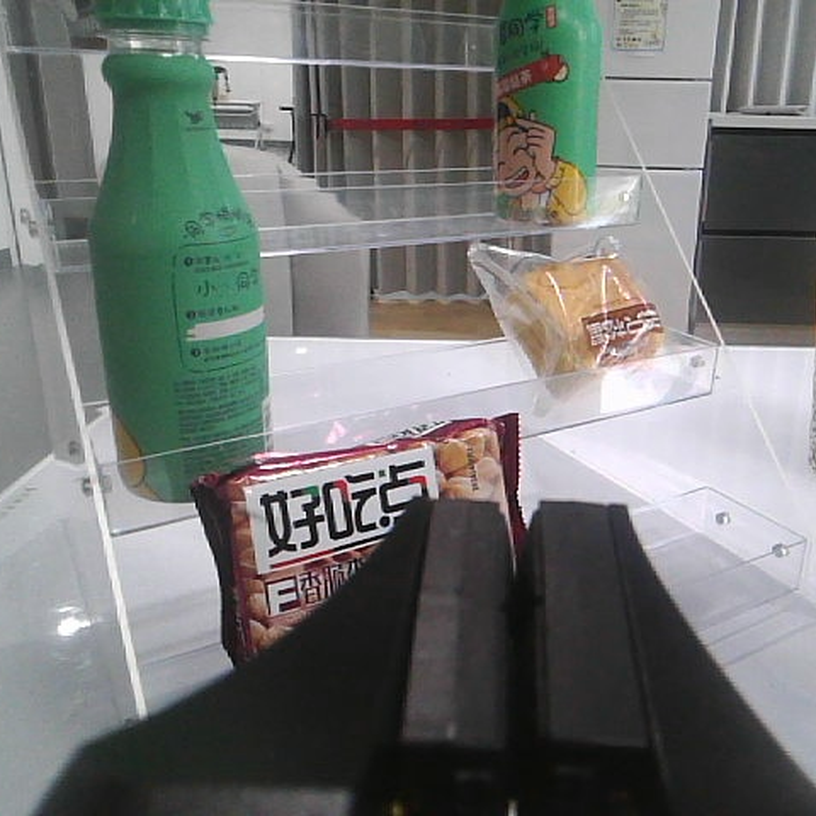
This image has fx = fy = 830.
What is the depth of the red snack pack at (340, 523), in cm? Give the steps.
Real size ≈ 13.8 cm
Edges: (219, 570), (517, 456)
Apparent size = sqrt((517 - 219)^2 + (570 - 456)^2) = 319 px
Distance = focal length * real size / apparent size = 830 * 13.8 / 319 = 35.9 cm
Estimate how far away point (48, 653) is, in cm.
42.0
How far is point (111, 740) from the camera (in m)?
0.062
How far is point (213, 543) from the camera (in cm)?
32.2
